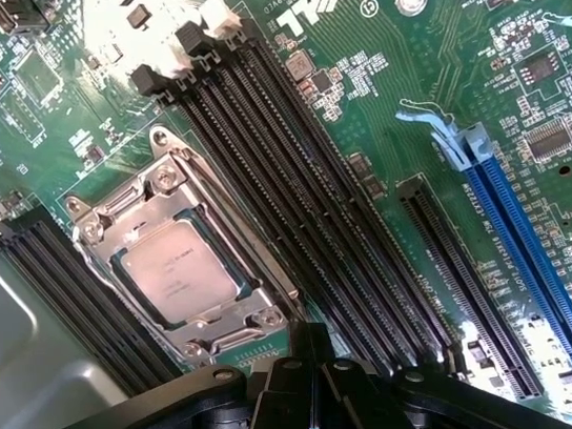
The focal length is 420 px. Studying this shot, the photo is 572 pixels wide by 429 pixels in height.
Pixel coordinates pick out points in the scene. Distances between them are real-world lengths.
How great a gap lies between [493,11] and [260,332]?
136 mm

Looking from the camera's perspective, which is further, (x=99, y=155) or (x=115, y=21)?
(x=99, y=155)

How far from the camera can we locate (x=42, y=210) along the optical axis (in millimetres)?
177

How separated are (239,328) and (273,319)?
0.054ft

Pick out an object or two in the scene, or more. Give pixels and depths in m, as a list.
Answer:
- green circuit board [378,87]: 0.126 m

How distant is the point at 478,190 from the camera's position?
0.12m

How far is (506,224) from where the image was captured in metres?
0.12

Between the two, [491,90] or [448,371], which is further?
[448,371]

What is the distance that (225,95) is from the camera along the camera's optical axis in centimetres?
13.5

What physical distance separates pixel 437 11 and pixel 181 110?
0.08 metres

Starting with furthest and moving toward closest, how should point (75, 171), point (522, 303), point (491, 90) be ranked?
point (75, 171) → point (522, 303) → point (491, 90)

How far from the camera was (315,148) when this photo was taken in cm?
13.4

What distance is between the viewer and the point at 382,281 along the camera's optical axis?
0.489 feet

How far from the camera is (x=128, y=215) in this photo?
16.1 cm

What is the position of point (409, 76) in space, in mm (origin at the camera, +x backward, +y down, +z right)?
(-122, -40, 36)

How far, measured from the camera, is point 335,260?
0.15 meters

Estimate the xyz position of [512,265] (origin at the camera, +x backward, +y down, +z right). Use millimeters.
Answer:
(-138, 17, 75)

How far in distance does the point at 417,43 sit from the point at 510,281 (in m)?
0.08
